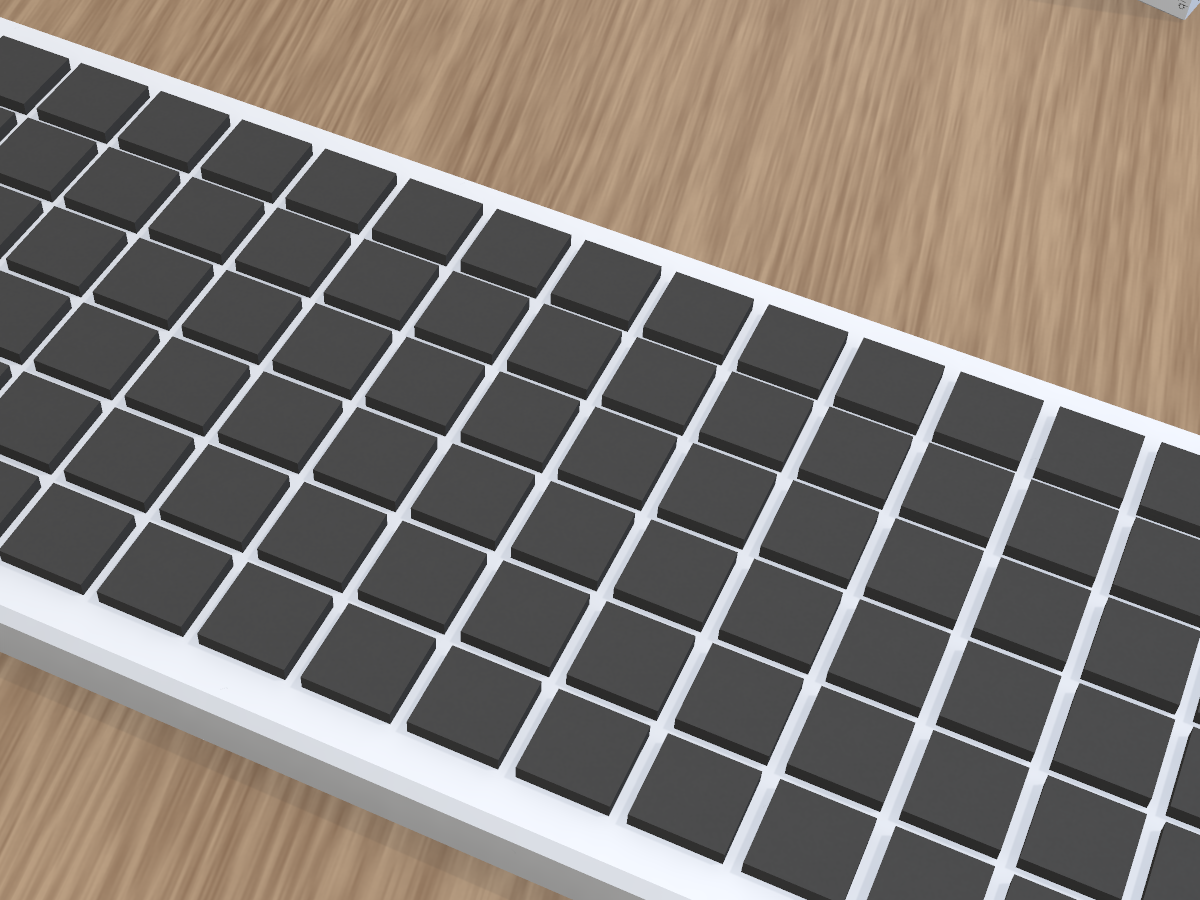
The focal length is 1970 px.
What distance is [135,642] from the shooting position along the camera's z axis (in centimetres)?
32.0

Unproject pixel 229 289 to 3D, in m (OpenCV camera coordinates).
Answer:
(-0.069, -0.030, 0.367)

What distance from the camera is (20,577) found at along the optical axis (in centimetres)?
32.7

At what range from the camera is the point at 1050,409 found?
0.363 metres

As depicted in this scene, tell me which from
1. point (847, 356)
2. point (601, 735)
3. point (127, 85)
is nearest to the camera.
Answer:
point (601, 735)

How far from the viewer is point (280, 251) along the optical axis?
37.4 cm

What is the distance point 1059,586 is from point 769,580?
0.162 ft

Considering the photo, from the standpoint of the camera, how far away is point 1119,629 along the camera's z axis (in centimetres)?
32.9

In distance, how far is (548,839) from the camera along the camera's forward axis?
30.2 centimetres

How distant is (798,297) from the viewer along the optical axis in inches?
14.88

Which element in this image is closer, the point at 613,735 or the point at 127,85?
the point at 613,735

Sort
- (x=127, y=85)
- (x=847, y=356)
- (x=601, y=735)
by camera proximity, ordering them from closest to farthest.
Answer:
(x=601, y=735) → (x=847, y=356) → (x=127, y=85)

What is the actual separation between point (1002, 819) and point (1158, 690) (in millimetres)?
38

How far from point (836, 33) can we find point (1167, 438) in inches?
5.51

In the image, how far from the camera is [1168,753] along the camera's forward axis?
31.7cm

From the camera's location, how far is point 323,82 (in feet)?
1.416

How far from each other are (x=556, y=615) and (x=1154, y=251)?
16.5 cm

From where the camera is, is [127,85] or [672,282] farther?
[127,85]

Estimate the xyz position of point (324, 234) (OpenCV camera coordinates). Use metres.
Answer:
(-0.053, -0.041, 0.378)

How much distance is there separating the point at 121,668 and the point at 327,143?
0.420 feet

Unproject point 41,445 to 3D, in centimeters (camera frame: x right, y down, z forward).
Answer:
(-9.7, -0.1, 34.2)

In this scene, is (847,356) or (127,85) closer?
(847,356)

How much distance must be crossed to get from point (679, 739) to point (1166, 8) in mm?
243
